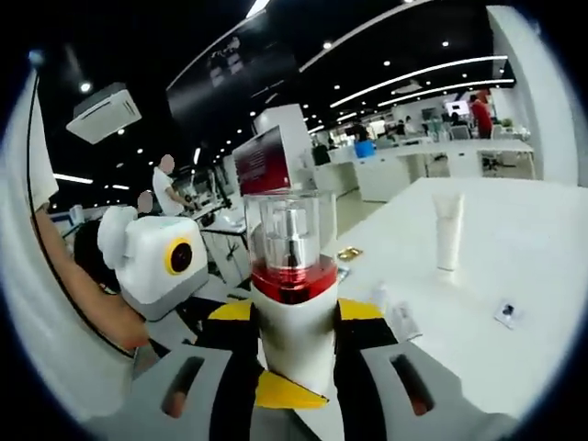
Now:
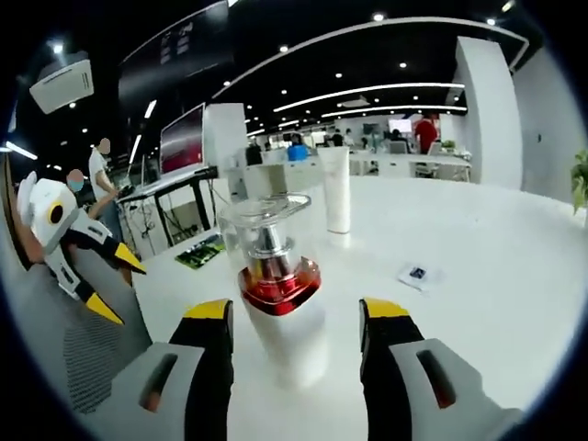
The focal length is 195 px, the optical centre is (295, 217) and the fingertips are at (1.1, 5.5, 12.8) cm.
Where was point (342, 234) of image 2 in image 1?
[450, 271]
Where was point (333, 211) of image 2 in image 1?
[445, 249]
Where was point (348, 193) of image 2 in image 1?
[459, 231]
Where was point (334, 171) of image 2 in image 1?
[451, 215]
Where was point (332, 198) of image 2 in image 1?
[444, 237]
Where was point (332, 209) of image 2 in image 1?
[443, 247]
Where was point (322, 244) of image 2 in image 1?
[430, 280]
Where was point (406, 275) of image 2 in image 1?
[500, 312]
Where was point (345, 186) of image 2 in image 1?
[458, 227]
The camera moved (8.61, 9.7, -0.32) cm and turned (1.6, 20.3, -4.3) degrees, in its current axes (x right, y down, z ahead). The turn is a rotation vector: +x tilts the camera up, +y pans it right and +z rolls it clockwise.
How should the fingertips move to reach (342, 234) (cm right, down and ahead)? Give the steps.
Match in image 1: (450, 271)
Lens distortion: too large to triangulate
Estimated depth ≈ 35.0 cm
Right of the camera ≈ 8.6 cm
Down from the camera ≈ 3.3 cm
From the fingertips = (right, down, depth) - fingertips = (8.6, 3.3, 35.0) - (1.1, 5.5, 12.8) = (7.5, -2.2, 22.2) cm
Between the fingers? no
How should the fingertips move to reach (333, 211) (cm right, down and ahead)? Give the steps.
Match in image 1: (445, 249)
Lens distortion: too large to triangulate
Estimated depth ≈ 34.4 cm
Right of the camera ≈ 6.9 cm
Down from the camera ≈ -0.9 cm
From the fingertips = (right, down, depth) - fingertips = (6.9, -0.9, 34.4) - (1.1, 5.5, 12.8) = (5.8, -6.4, 21.6) cm
Between the fingers? no
